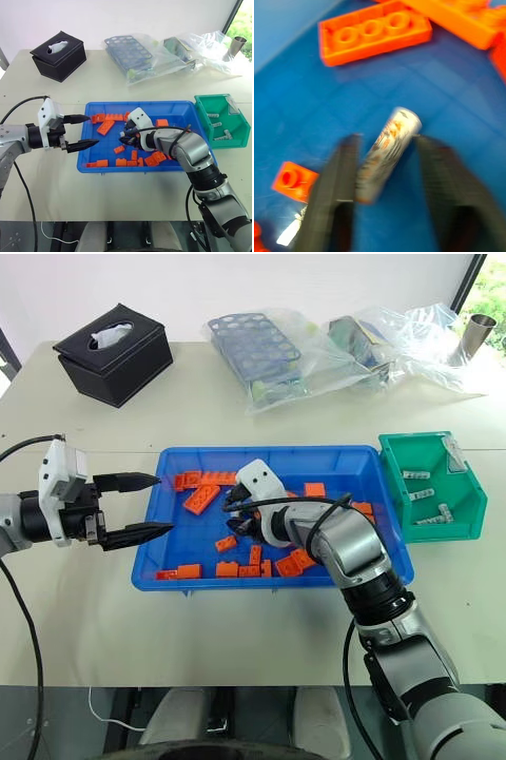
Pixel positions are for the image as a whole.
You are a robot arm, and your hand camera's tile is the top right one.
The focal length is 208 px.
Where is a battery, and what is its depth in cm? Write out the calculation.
Pixel: (387, 144)
Edges: (371, 148), (396, 163)
Size in the image = sqrt((396 - 371)^2 + (163 - 148)^2) = 29 px
Real size ≈ 1.5 cm
Depth = focal length * real size / size in the image = 208 * 1.5 / 29 = 10.8 cm
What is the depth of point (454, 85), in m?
0.119
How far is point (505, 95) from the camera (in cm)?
11.0
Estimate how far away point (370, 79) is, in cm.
13.6
